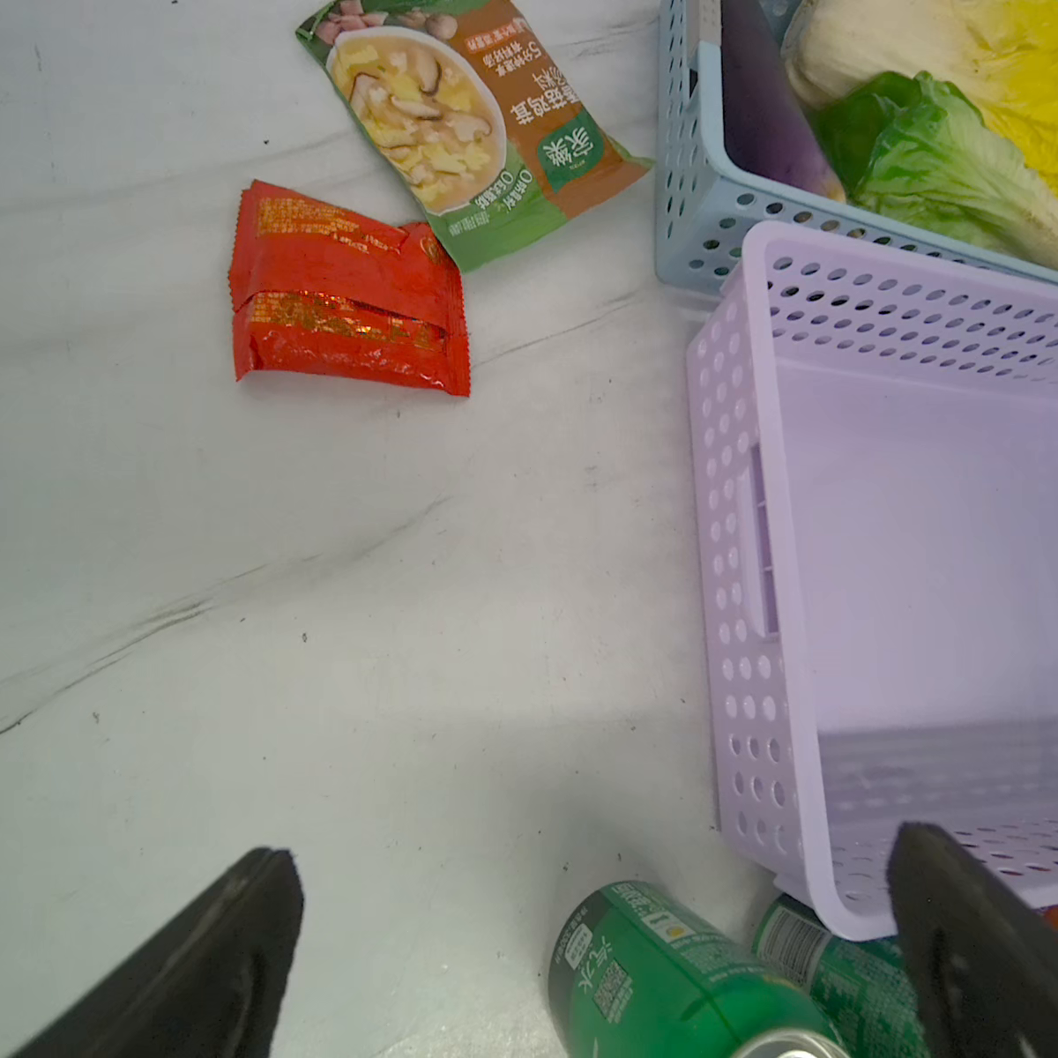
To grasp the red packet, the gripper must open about ten centimetres.
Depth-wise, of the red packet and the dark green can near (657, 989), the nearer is the dark green can.
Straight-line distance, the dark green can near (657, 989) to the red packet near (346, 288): twenty-six centimetres.
